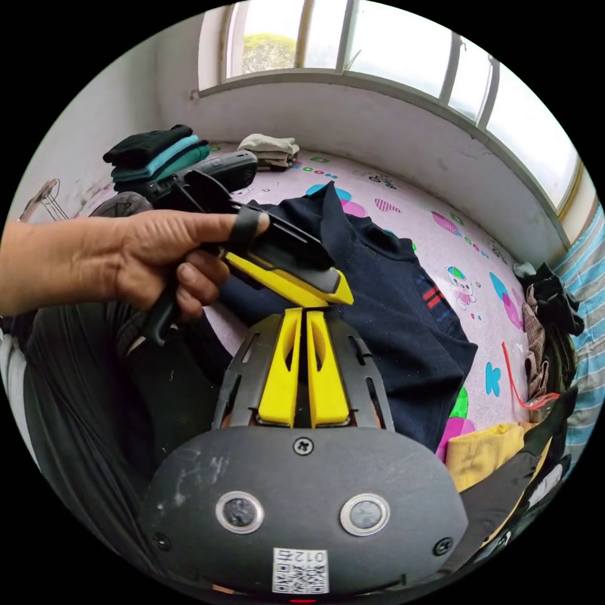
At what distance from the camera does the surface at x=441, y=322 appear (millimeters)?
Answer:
Its depth is about 320 mm.
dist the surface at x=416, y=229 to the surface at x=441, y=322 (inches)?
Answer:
That's roughly 14.0 in.
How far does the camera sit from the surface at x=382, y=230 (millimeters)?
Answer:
The depth is 433 mm.
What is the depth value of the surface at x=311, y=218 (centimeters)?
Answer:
The camera is 39.5 cm from the surface at x=311, y=218.
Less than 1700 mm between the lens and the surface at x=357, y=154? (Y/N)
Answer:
Y
